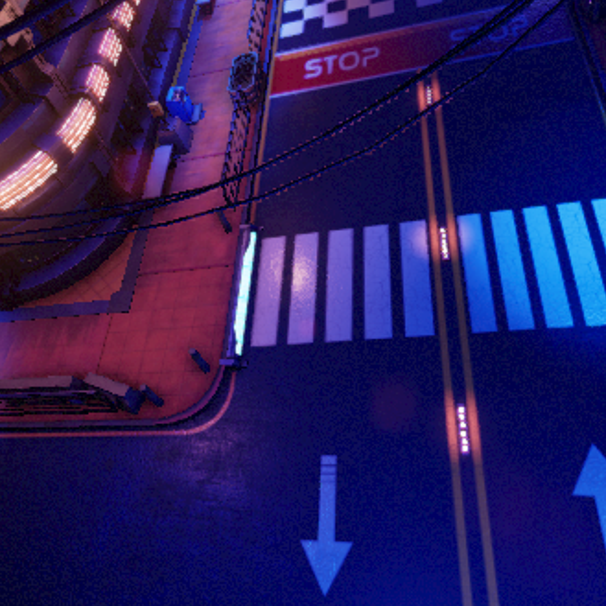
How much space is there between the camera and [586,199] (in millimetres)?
16258

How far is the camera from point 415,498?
13159mm

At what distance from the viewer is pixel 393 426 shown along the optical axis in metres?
14.1

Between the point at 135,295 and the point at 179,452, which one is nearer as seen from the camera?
the point at 179,452

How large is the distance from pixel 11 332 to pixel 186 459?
796cm

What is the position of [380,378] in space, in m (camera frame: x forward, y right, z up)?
(14.85, 1.85, -1.83)

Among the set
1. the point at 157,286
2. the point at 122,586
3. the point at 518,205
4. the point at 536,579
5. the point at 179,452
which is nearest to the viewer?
the point at 536,579

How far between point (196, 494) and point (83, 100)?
36.6ft

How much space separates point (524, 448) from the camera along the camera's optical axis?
1322 centimetres

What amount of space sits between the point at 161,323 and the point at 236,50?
13076 mm

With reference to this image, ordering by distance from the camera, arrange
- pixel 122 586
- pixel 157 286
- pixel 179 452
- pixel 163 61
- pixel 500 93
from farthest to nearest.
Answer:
pixel 163 61, pixel 500 93, pixel 157 286, pixel 179 452, pixel 122 586

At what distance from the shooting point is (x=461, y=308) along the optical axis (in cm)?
1537

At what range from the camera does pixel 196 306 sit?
17172 mm

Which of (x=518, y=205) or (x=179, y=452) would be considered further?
(x=518, y=205)

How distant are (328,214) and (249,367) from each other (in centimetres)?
547

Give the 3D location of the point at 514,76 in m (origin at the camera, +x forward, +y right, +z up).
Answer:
(19.44, 6.78, 7.38)

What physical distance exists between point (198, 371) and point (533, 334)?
8521mm

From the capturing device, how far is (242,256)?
1779 centimetres

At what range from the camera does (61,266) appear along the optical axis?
1845 centimetres

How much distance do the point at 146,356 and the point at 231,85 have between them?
35.9 ft

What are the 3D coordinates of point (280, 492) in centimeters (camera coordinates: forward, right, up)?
(1387, -57, -438)

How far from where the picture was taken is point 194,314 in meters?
17.1

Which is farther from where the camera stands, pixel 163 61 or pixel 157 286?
pixel 163 61
